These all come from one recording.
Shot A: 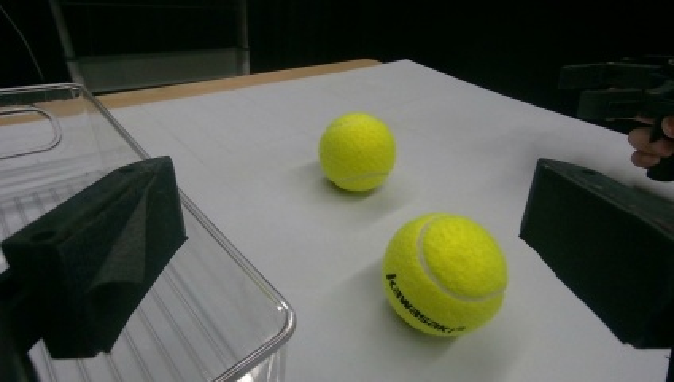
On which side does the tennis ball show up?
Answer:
Right
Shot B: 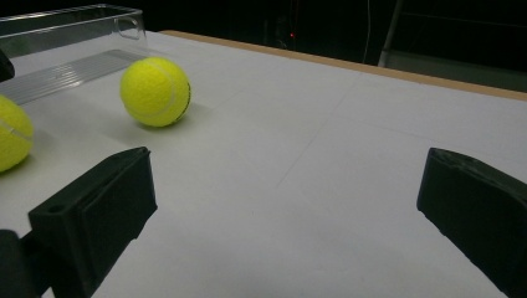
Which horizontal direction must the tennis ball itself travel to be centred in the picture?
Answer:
Right
